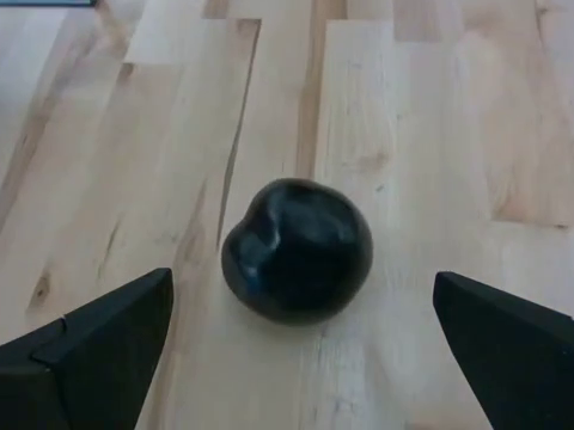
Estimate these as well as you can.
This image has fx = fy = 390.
Query: Estimate how far from the lens the spot at (x=527, y=271) is.
Result: It's about 0.176 meters away.
Query: The spot at (x=183, y=83) or the spot at (x=217, y=234), farther from camera?
Result: I think the spot at (x=183, y=83).
Query: Estimate the distance from the camera to the spot at (x=162, y=284).
Result: 0.097 meters or so.
Query: Compared with the spot at (x=258, y=412), is the spot at (x=480, y=32) farther from the camera? Return a boolean.
Result: true
Query: Estimate depth: the spot at (x=217, y=358).
Result: Estimated at 0.164 meters.
Query: What's the straight distance from the spot at (x=183, y=83) over to the spot at (x=162, y=284)?
Result: ~0.175 meters
